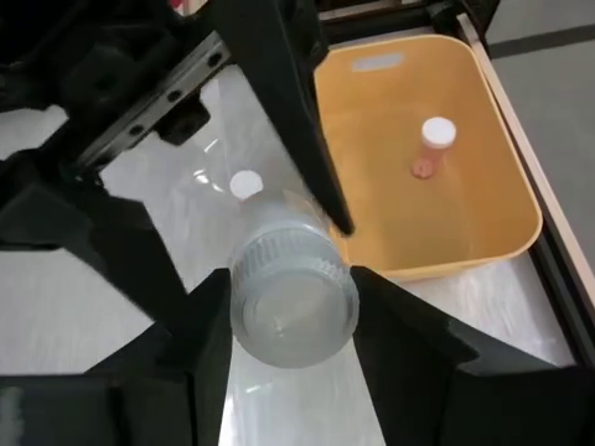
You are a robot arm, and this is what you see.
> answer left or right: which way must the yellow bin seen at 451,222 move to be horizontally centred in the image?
Left
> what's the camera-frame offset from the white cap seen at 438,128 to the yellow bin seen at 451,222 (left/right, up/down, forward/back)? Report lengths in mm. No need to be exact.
Right by 27 mm, down by 76 mm, forward by 33 mm
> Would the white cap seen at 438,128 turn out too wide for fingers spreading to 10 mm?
Yes
